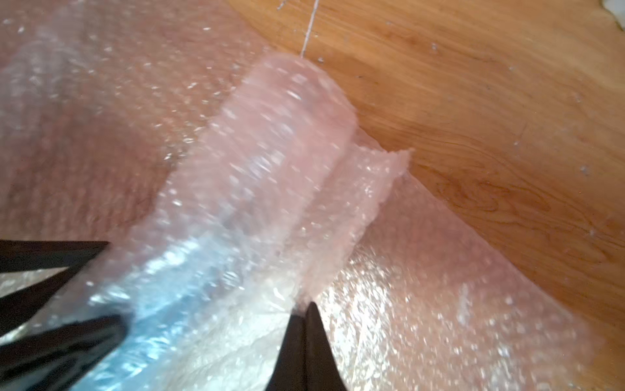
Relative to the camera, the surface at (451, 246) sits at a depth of 16cm.
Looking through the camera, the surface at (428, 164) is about 16cm away.
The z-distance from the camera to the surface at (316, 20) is 16cm.
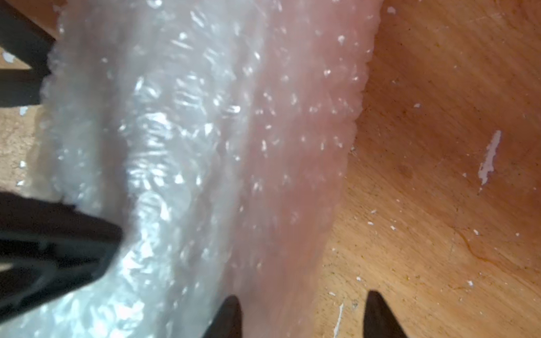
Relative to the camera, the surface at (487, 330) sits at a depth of 20cm.
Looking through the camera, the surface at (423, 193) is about 18cm away.
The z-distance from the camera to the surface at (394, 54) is 17cm.
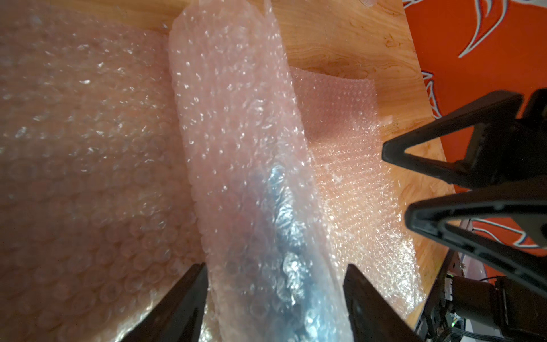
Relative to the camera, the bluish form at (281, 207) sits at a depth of 11cm.
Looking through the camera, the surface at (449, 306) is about 33cm away.
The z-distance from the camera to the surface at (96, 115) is 11cm.
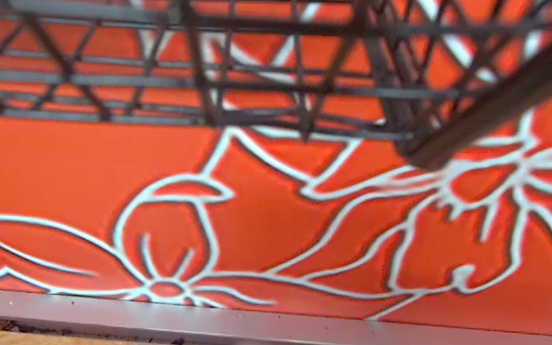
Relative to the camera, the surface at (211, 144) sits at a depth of 27cm.
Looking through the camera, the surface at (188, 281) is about 35cm away.
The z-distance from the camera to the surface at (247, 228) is 31cm.
